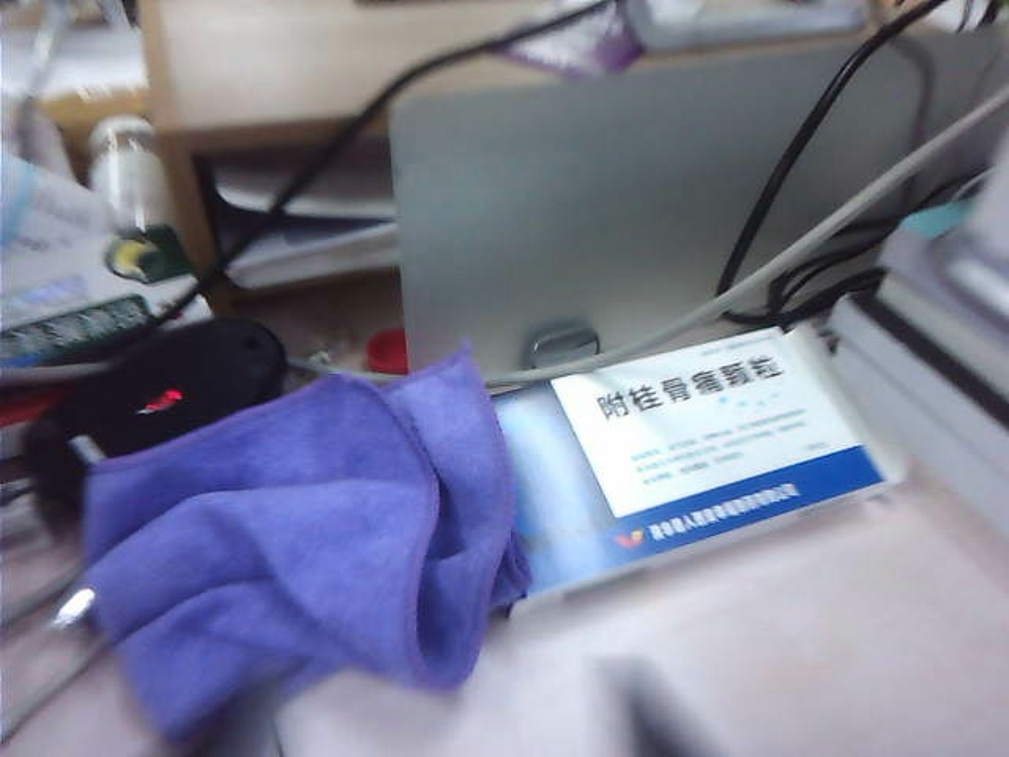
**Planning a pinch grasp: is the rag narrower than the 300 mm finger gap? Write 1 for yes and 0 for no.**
1

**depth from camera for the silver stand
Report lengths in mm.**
358 mm

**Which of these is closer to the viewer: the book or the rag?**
the rag

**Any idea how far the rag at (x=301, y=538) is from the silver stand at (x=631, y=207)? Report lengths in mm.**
220 mm

